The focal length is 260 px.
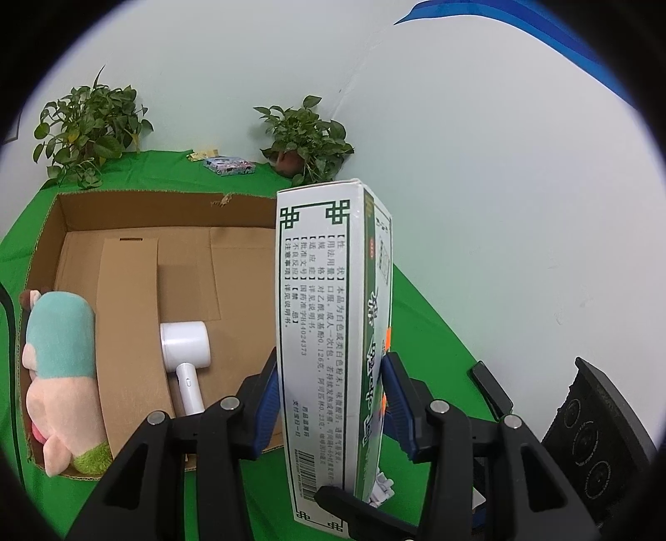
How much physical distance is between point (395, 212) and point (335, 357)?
0.744 m

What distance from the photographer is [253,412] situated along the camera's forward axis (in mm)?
75

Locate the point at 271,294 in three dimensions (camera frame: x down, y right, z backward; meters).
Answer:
(0.014, -0.102, -0.408)

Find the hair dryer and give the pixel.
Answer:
[185,346]

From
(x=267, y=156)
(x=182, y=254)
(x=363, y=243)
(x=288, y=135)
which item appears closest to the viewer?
(x=363, y=243)

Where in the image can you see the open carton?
(137, 217)

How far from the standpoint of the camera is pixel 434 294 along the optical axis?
2.195 ft

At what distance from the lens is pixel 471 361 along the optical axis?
0.570 metres

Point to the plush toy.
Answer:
(58, 366)

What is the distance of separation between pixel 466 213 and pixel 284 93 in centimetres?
98.7

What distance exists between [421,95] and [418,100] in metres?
0.021

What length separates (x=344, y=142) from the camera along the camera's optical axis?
929 mm

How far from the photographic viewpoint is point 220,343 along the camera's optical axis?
31.6 cm

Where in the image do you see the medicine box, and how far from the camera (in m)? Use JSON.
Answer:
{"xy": [333, 333], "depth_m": 0.090}

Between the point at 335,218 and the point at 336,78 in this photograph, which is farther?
the point at 336,78

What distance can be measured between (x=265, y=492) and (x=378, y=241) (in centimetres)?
30.0

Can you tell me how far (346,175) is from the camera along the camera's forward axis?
3.075 ft

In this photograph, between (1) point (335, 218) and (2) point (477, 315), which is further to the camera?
(2) point (477, 315)

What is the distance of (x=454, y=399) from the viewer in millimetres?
447

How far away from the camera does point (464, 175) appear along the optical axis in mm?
556

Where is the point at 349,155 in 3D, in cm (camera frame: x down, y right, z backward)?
(-51.7, 6.4, -91.5)
